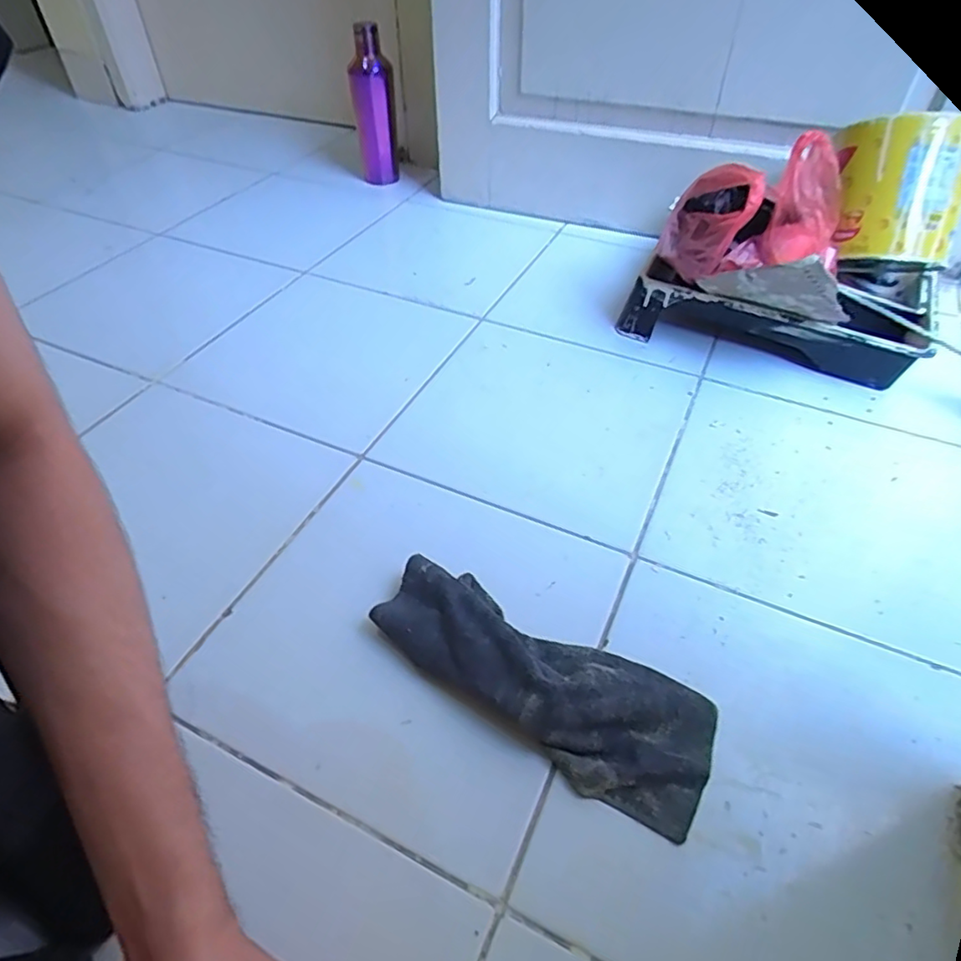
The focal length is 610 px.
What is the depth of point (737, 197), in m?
0.629
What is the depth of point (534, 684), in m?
0.441
